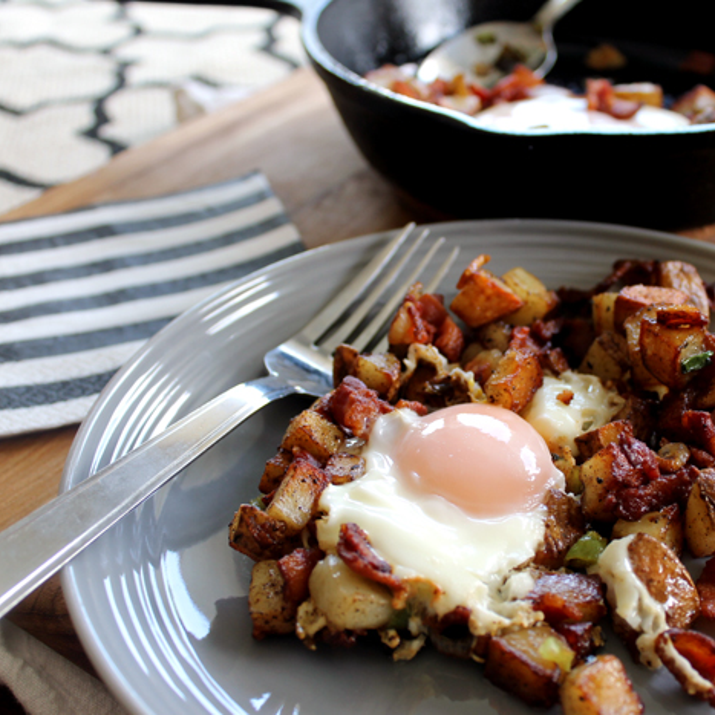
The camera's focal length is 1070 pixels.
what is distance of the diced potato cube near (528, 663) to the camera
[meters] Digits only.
0.248
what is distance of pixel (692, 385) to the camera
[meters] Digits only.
0.314
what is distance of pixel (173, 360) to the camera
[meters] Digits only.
0.331
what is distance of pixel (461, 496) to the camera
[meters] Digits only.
0.290
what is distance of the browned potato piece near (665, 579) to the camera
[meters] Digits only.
0.263
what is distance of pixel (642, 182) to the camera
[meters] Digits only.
0.367
